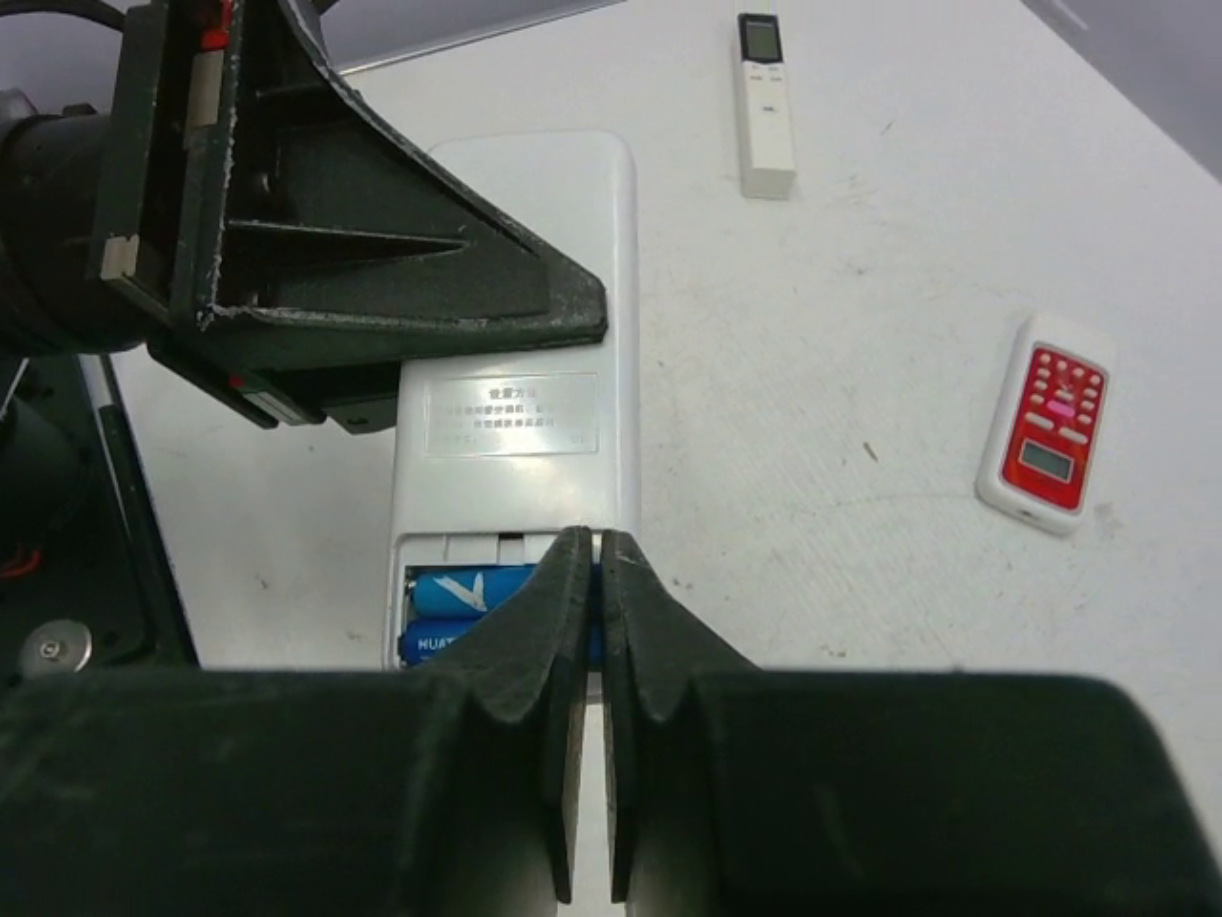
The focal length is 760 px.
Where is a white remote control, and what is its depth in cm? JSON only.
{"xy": [1045, 430], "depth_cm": 40.2}
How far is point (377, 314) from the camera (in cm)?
16.2
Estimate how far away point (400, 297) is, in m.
0.164
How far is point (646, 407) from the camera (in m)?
0.410
